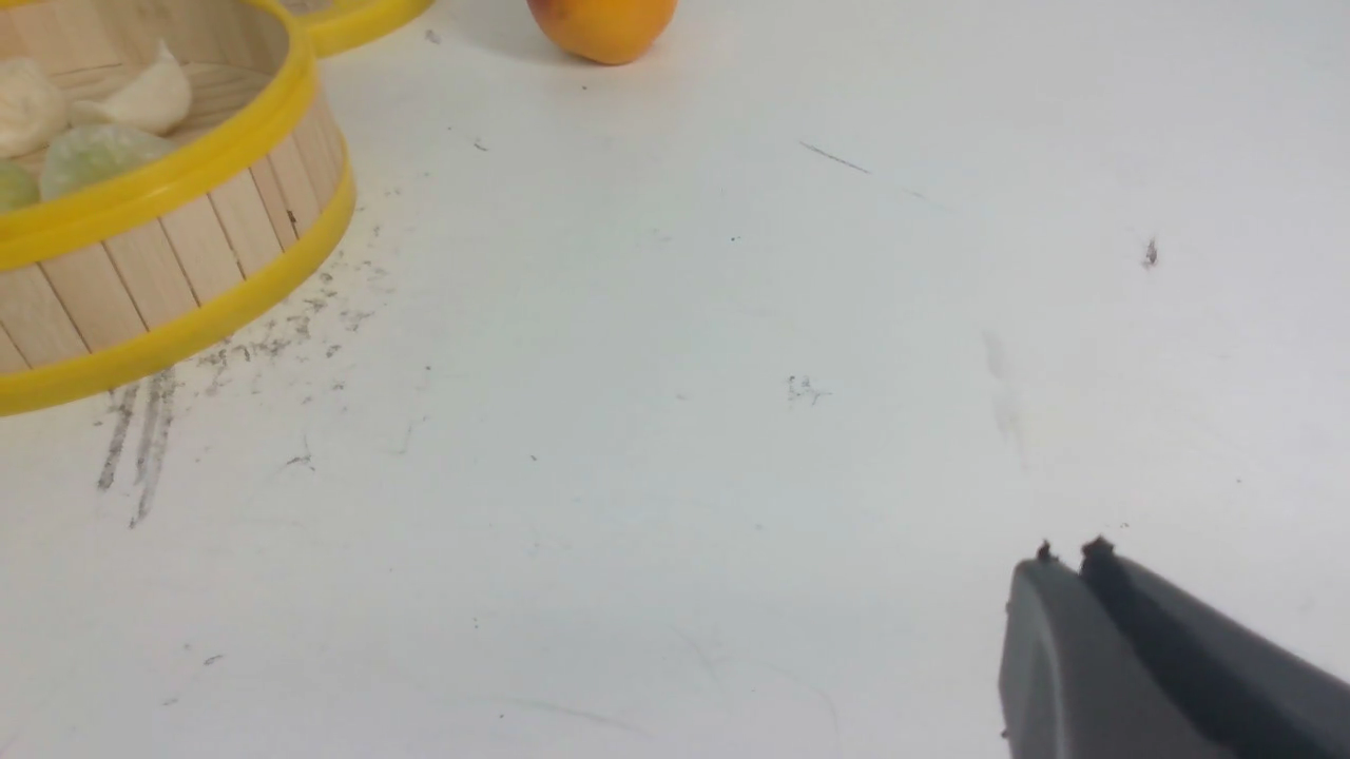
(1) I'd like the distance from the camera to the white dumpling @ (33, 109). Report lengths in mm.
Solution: 394
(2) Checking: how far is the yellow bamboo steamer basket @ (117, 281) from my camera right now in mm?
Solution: 315
